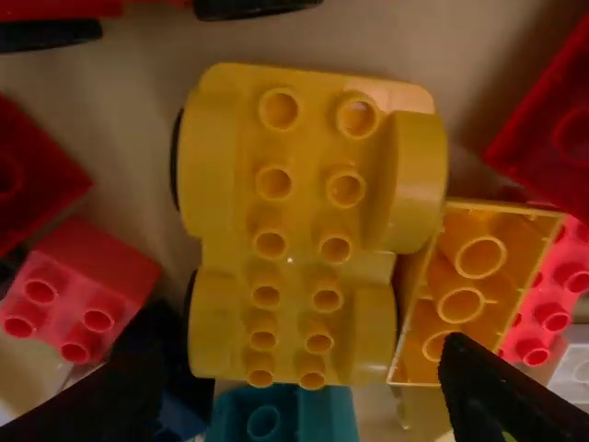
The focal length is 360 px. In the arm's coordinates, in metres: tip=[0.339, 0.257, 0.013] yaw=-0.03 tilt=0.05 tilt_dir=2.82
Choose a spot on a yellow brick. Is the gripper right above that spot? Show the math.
Yellow brick: at (468, 298)
Going straight down, the gripper lands at: (305, 334)
Offset right in the image ≈ 0.046 m
Offset up in the image ≈ 0.010 m
Image right, in the arm's axes = (cos(yaw), sin(yaw)) = (cos(-0.03), sin(-0.03)) = (1.000, -0.030)
Image up, in the arm's axes = (-sin(yaw), cos(yaw)) = (0.030, 1.000)
Move = offset right × image right + offset up × image up = 0.046 × (1.000, -0.030) + 0.010 × (0.030, 1.000) = (0.046, 0.009) m
Goal = tip + move = (0.339, 0.257) + (0.046, 0.009) = (0.385, 0.266) m
Length of the move = √(0.046² + 0.009²) = 0.047 m
Lined up (within 0.02 m)? 0.047 ≥ 0.02, so no
